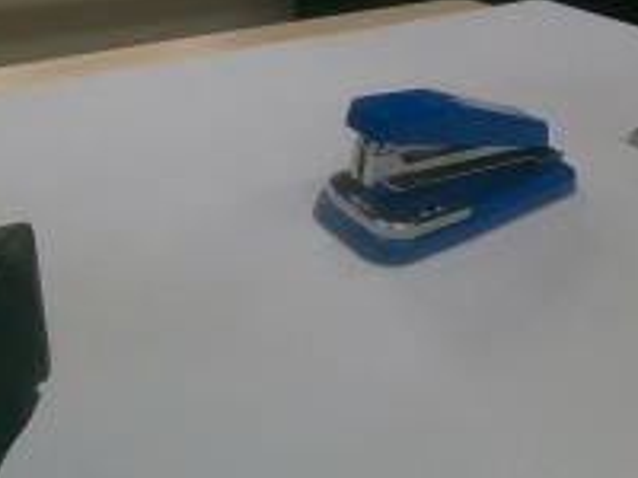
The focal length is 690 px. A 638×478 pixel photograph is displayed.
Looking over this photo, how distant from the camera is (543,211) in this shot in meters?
0.336

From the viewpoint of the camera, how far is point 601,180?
371 mm

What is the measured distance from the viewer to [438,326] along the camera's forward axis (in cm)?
26.0

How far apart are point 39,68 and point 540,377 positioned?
1.404 ft

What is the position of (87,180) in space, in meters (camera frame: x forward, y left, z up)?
(0.335, 0.113, 0.029)

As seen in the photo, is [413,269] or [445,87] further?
[445,87]

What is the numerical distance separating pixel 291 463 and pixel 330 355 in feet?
0.157

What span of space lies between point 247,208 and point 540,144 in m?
0.146

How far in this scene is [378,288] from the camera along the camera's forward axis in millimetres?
277

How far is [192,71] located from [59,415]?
0.304 metres

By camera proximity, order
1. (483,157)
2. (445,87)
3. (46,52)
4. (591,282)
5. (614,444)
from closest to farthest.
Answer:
1. (614,444)
2. (591,282)
3. (483,157)
4. (445,87)
5. (46,52)

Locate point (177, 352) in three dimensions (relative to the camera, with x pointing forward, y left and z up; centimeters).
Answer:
(24.0, 4.9, -3.9)

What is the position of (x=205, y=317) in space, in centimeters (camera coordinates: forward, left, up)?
(25.6, 4.2, -2.9)

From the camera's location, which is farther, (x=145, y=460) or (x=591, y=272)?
(x=591, y=272)

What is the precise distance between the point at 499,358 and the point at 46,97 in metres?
0.313

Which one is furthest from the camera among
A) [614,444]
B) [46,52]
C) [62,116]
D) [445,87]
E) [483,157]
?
[46,52]

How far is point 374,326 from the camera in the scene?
25.8cm

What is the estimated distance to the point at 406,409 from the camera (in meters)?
0.225

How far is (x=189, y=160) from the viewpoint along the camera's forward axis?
0.357 meters

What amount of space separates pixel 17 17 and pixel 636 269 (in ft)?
4.920

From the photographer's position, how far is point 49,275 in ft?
0.884

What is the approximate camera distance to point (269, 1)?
1.945 meters

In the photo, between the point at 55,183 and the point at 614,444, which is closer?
the point at 614,444
